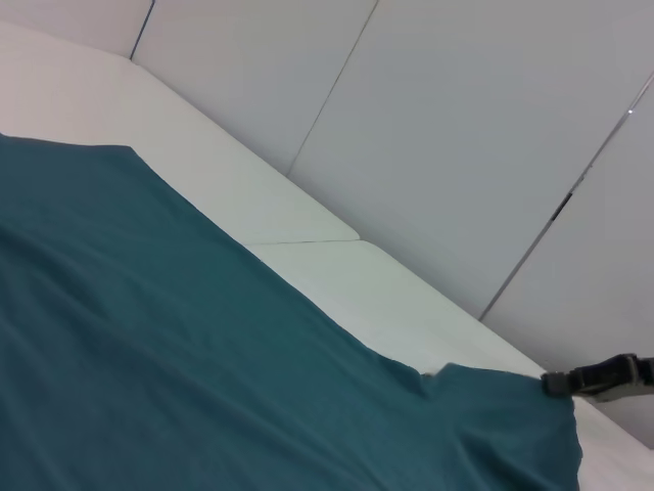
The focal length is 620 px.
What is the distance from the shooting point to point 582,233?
815 mm

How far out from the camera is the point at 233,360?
454 millimetres

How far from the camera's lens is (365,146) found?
0.949m

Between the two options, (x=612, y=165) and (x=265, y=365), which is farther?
(x=612, y=165)

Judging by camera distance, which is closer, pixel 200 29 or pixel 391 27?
pixel 391 27

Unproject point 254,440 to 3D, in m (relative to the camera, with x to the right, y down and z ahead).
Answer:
(-0.041, 0.119, 0.389)

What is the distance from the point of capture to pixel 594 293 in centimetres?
81.4

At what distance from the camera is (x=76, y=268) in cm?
44.8

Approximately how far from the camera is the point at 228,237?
2.109 feet

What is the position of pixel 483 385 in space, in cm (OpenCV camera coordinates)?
(15.7, 13.0, 60.0)

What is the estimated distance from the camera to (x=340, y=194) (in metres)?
0.974

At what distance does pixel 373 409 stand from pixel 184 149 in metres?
0.493

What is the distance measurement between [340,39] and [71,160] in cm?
49.5

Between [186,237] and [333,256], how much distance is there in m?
0.228

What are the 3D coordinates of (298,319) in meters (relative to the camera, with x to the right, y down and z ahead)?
(-0.020, 0.063, 0.564)

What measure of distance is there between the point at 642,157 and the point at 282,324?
0.523m

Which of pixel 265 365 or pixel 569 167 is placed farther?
pixel 569 167

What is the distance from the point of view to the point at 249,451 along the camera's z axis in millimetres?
379

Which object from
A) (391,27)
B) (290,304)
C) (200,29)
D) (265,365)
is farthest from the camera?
(200,29)

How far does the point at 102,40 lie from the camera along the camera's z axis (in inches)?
42.59

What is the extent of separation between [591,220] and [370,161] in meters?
0.321

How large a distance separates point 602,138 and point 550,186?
3.34 inches

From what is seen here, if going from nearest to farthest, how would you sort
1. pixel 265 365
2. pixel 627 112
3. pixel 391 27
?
pixel 265 365 → pixel 627 112 → pixel 391 27
